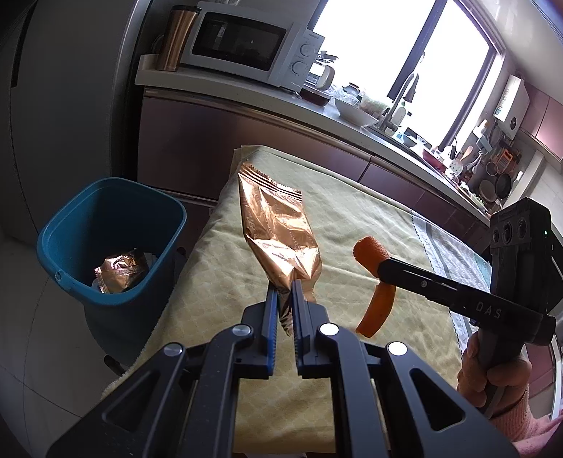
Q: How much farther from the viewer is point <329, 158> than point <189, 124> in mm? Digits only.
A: 132
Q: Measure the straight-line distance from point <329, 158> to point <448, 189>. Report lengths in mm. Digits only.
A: 631
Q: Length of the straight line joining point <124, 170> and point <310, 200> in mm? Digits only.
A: 582
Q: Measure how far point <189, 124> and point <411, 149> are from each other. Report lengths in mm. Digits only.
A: 1280
